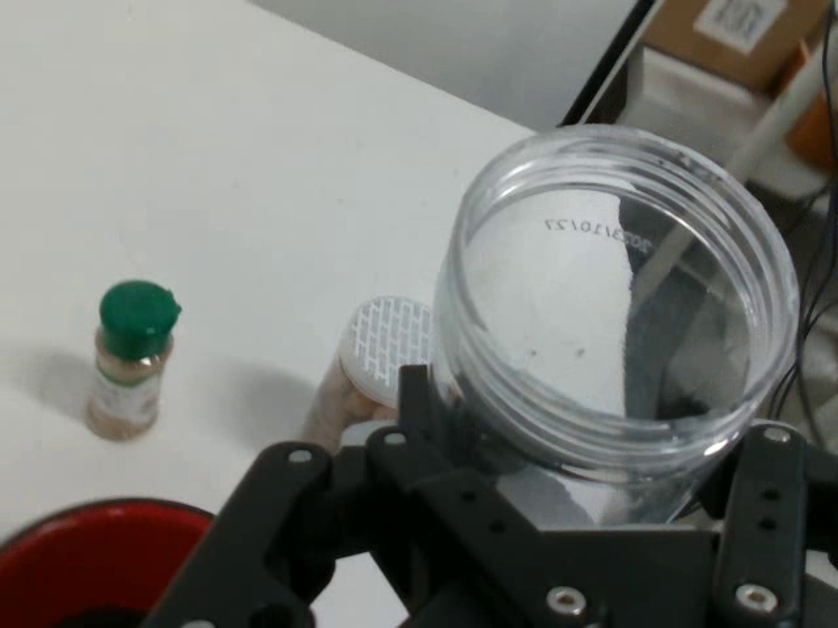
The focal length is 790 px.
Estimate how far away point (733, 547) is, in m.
0.107
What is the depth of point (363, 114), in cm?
73.5
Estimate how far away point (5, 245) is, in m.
0.510
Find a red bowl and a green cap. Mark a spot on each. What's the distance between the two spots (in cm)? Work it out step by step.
Red bowl: at (102, 555), depth ≈ 37.6 cm
Green cap: at (138, 310), depth ≈ 39.4 cm
Difference in the image plane ≈ 11.6 cm
Depth difference = 39.4 - 37.6 = 1.8 cm
Straight-line distance = √(difference in the image plane² + depth difference²) = √(11.6² + 1.8²) = 11.7 cm
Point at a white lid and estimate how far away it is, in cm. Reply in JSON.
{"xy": [385, 339], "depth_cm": 41.4}
